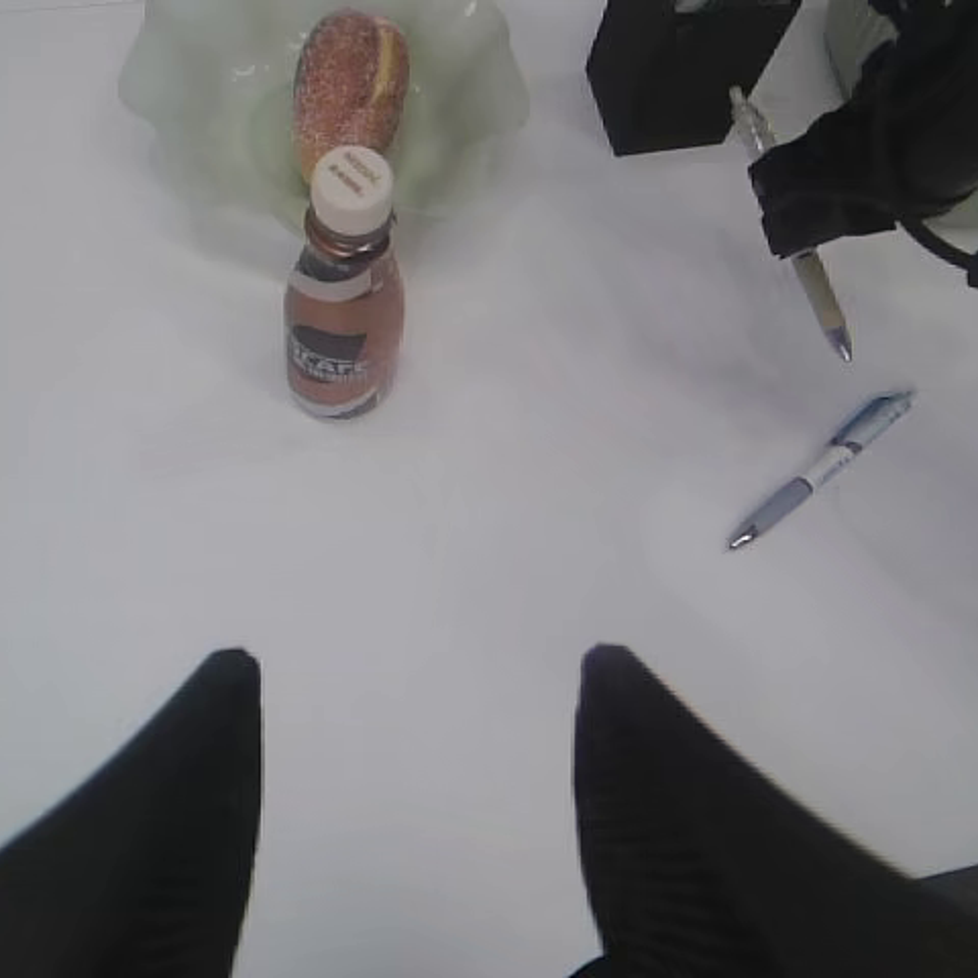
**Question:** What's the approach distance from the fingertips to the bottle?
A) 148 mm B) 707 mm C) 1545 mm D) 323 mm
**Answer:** D

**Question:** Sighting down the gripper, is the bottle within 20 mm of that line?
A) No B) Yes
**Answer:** A

